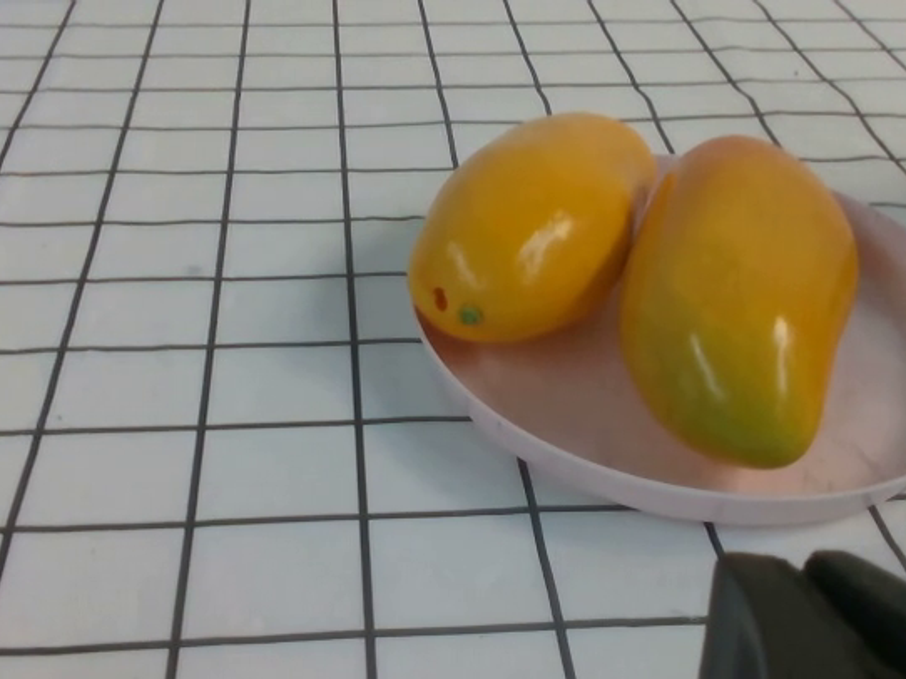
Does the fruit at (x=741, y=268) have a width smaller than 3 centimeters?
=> nope
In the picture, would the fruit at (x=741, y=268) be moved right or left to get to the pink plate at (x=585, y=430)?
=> left
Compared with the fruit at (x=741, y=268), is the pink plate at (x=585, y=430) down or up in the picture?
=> down
